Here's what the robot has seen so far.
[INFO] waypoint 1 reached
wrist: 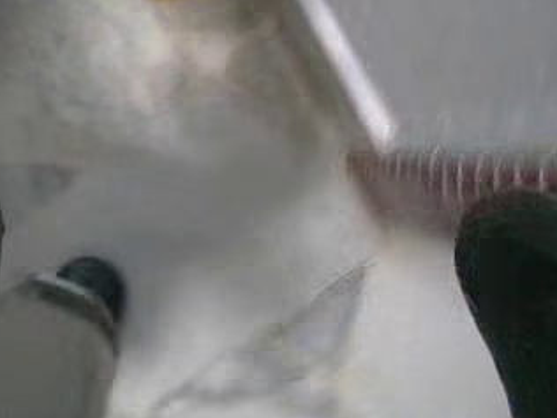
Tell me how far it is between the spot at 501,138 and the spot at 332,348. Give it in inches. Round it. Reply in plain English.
11 inches
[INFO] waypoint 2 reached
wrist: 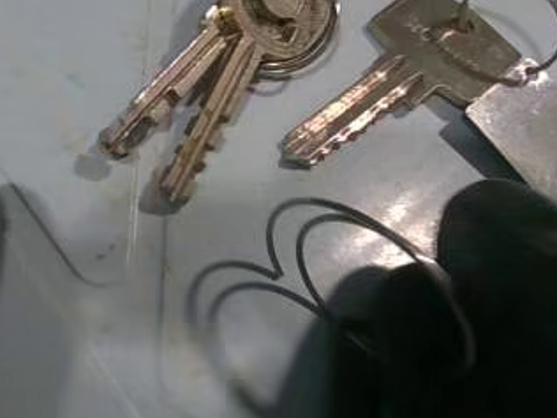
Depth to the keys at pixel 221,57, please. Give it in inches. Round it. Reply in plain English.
I'd estimate 5 inches.
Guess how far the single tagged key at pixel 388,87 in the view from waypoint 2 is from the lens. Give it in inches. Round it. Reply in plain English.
Approximately 5 inches.
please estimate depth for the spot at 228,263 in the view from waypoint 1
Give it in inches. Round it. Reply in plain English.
25 inches from the camera.
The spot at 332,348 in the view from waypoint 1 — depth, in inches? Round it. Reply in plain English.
26 inches from the camera.
